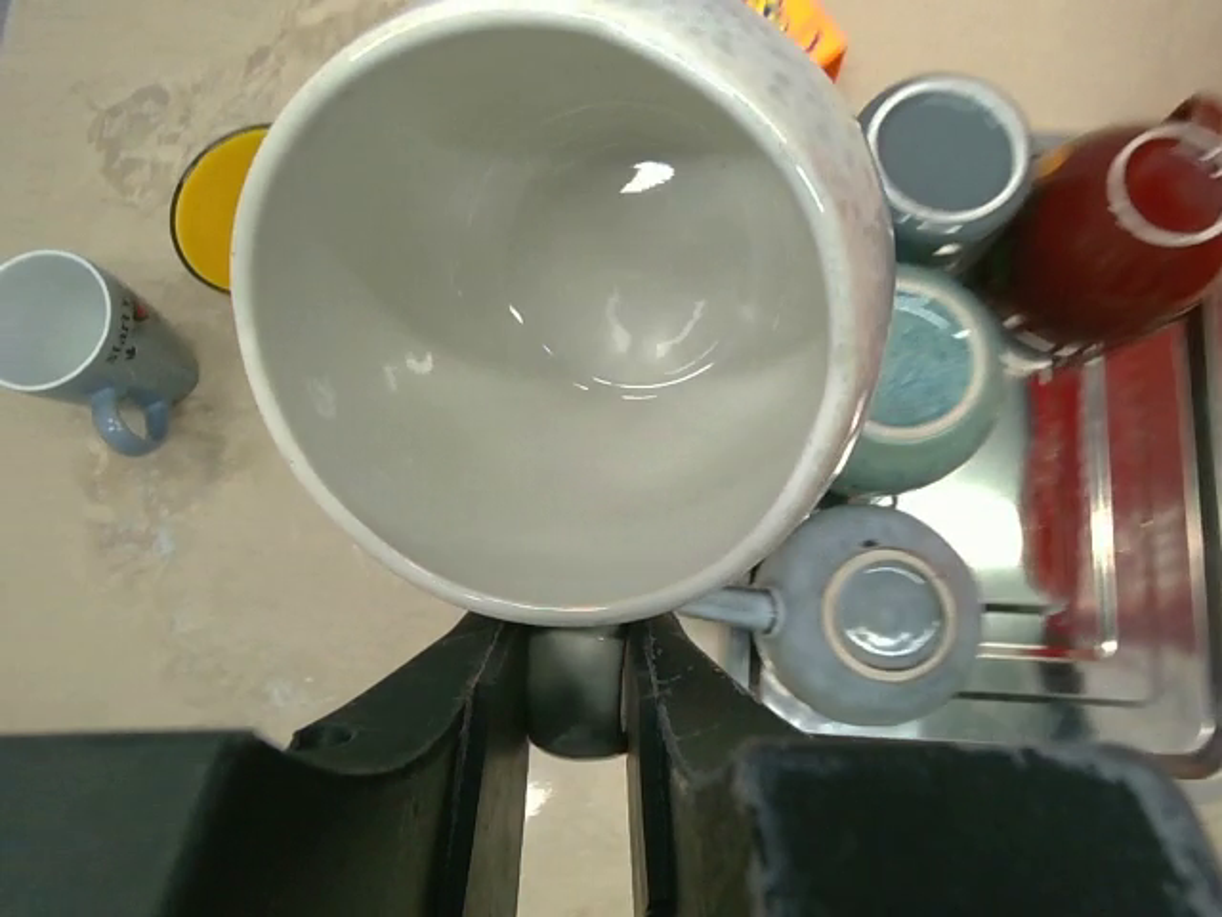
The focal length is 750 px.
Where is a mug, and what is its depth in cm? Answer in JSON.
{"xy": [83, 339], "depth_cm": 35.9}
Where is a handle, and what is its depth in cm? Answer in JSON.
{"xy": [121, 438], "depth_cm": 35.3}
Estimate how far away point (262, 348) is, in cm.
9.9
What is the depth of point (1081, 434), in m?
0.392
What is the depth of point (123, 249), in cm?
44.3
